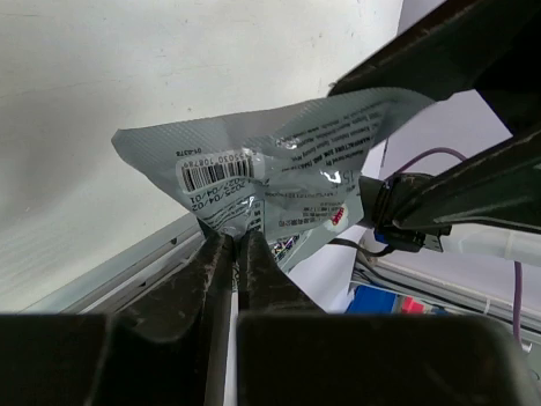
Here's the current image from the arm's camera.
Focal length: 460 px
Guess how far pixel [157, 98] is from the lens.
1) 146 millimetres
2) 234 millimetres
3) 376 millimetres
4) 91 millimetres
2)
For the log: distance between pixel [47, 208] and pixel [445, 260]?
1) 1414 millimetres
2) 778 millimetres
2)
Find the distance between pixel [47, 208] and the camera.
1) 104 millimetres
2) 190 millimetres
3) 629 millimetres
4) 346 millimetres
2)
What's the depth to pixel [5, 132]?
1) 252 millimetres
2) 104 millimetres
3) 162 millimetres
4) 393 millimetres
3)
Tell me the distance between the camera and pixel [290, 2].
1) 343 millimetres
2) 172 millimetres
3) 86 millimetres
1)
How far off is pixel [76, 371] from pixel [290, 2]?
1) 164 millimetres
2) 112 millimetres
3) 241 millimetres
4) 354 millimetres
4)
How far is pixel [76, 371] from me, looking through this camera?
1) 16 millimetres
2) 8 millimetres
3) 32 millimetres
4) 4 millimetres
3)
